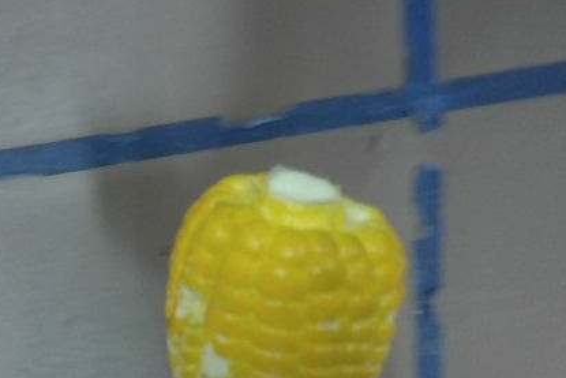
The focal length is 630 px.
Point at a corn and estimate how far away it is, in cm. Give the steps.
Location: (285, 292)
Endpoints: (167, 313), (379, 371)
Apparent span = √((379 - 167)² + (371 - 313)²) = 220 px
Physical span ≈ 4.5 cm
Depth = focal length × physical span / apparent span = 630 × 4.5 / 220 = 12.9 cm
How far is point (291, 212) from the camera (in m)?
0.123
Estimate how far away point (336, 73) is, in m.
0.209
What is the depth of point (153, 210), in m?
0.216
